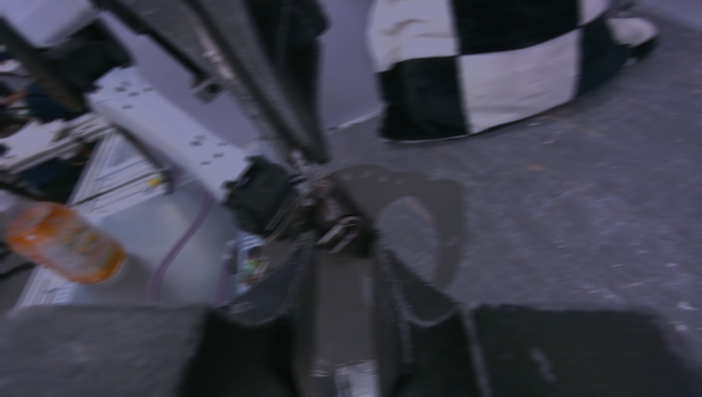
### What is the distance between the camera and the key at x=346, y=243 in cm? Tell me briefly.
About 14.2 cm.

